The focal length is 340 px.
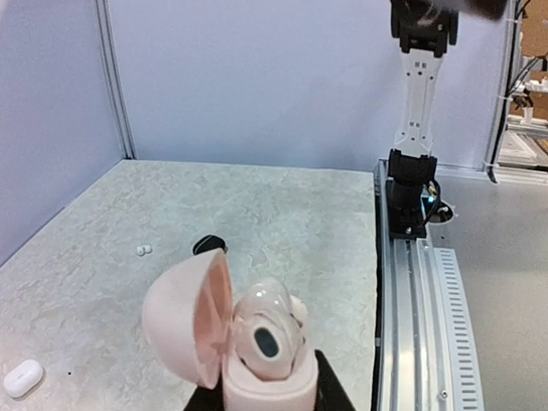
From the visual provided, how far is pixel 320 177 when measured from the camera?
2.567 ft

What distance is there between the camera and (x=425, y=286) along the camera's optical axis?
1.574 ft

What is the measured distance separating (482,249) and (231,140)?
0.66 meters

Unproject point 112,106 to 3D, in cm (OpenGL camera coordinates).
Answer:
(-47.3, 28.7, -89.8)

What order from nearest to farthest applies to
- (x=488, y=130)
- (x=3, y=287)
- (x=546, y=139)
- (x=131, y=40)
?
(x=3, y=287) < (x=488, y=130) < (x=131, y=40) < (x=546, y=139)

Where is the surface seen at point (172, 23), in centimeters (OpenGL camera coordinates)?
(-25.7, 45.9, -75.9)

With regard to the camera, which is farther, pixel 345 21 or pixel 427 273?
pixel 345 21

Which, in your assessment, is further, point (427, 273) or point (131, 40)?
point (131, 40)

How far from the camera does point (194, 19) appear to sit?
29.20 inches

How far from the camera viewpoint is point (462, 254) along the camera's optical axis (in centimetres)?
52.9

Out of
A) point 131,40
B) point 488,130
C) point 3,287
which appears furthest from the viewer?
point 131,40

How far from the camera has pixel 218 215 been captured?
67.6cm

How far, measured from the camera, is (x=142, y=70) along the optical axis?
33.41 inches

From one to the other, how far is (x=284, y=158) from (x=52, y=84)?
621mm

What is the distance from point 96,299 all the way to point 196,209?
285mm

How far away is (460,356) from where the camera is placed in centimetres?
37.0

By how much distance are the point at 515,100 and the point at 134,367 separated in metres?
1.35

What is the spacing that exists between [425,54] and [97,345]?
0.61 meters

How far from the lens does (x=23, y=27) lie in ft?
1.76

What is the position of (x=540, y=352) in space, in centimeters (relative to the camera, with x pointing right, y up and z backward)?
(36.7, -20.6, -34.6)

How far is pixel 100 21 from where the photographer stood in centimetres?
76.8

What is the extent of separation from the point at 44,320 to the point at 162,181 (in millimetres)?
449

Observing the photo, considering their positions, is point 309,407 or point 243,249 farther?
point 243,249
